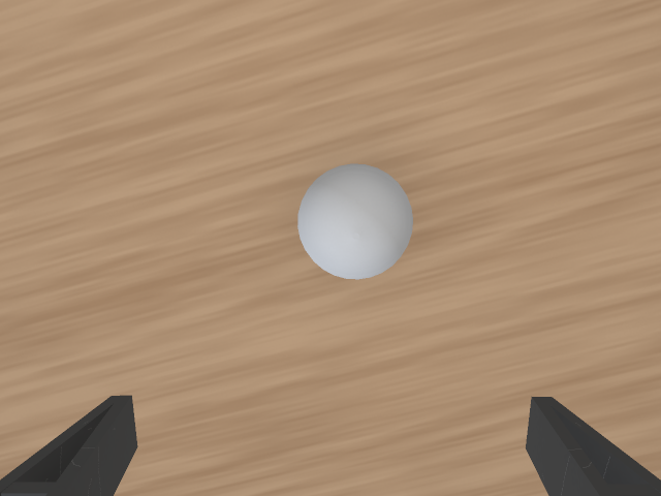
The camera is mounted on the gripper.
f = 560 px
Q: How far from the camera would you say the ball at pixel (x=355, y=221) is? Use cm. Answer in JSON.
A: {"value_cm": 17.5}
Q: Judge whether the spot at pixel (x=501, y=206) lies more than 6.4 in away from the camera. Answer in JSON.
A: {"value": true}
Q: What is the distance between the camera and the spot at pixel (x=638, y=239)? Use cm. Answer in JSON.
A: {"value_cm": 21.4}
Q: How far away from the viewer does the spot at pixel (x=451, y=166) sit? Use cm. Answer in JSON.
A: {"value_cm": 20.8}
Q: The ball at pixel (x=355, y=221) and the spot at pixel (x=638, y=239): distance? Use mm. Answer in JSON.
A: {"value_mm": 116}
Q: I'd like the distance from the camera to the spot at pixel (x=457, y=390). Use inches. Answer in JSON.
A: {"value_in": 9.2}
